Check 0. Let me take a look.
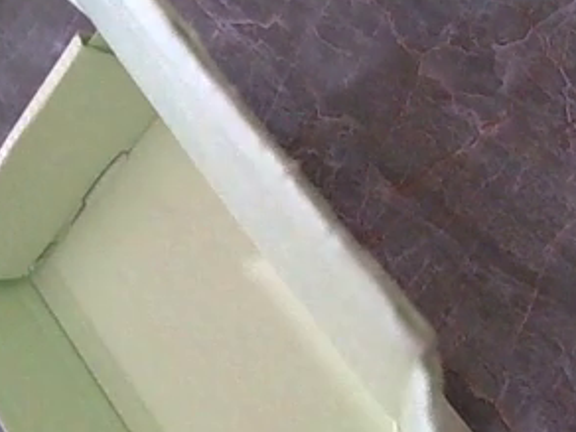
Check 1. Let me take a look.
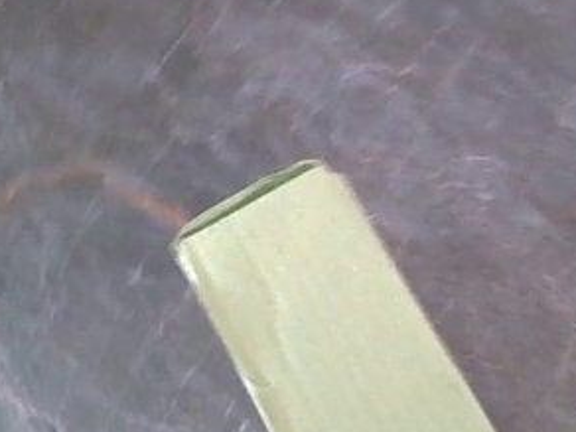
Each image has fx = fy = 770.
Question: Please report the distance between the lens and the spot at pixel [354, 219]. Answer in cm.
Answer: 17.3

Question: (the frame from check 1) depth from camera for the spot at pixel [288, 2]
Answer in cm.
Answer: 30.8

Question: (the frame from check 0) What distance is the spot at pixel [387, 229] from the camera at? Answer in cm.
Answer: 23.6

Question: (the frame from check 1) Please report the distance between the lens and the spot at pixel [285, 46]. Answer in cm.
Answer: 30.4

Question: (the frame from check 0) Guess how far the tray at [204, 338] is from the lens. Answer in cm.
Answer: 24.9

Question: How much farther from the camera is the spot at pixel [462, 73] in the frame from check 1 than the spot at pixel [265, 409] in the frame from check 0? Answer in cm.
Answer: 4.9

